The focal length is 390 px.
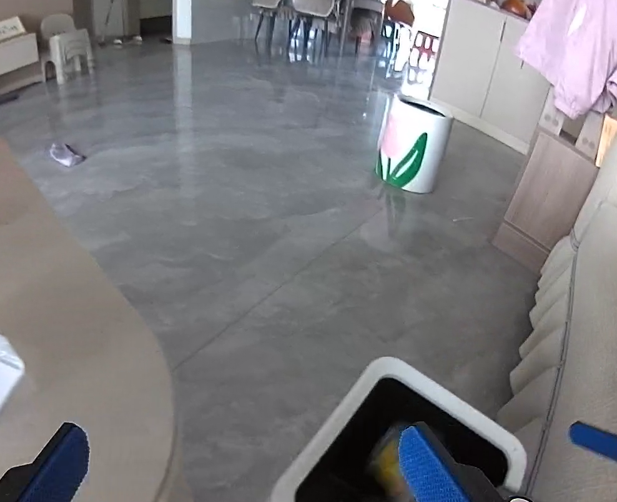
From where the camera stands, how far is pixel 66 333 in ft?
0.65

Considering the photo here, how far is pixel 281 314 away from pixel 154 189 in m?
0.62

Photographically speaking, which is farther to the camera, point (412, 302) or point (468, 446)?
point (412, 302)

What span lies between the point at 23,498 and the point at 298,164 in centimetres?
136.9

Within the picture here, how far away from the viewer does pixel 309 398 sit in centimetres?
65.2

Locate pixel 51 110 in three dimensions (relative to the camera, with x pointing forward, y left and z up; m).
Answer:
(1.724, 1.379, 0.880)

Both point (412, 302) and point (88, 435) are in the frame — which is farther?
point (412, 302)

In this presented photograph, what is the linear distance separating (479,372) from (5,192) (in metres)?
0.90

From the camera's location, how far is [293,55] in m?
3.26

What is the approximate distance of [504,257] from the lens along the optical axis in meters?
1.15

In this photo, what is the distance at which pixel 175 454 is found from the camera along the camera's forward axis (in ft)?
0.52

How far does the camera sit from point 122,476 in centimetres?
14.1

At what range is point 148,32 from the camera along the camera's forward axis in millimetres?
3898

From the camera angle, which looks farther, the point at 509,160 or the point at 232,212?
the point at 509,160

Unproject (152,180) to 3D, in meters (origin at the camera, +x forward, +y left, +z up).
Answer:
(1.153, 0.489, 0.240)

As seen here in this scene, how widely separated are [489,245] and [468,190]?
0.39 m

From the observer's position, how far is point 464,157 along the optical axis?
1816 mm

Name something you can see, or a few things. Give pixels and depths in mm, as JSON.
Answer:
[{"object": "beige rounded table", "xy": [90, 281], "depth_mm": 233}, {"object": "white tulip-painted bin", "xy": [414, 153], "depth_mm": 1263}]
